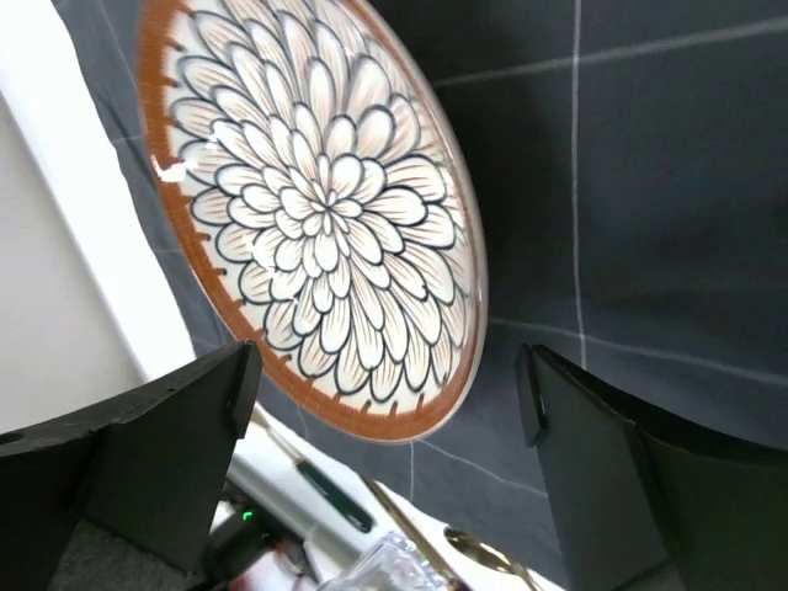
1. Exercise: find the lateral displacement from the fingertips to the spoon at (463, 542).
Maybe 4.0 centimetres to the right.
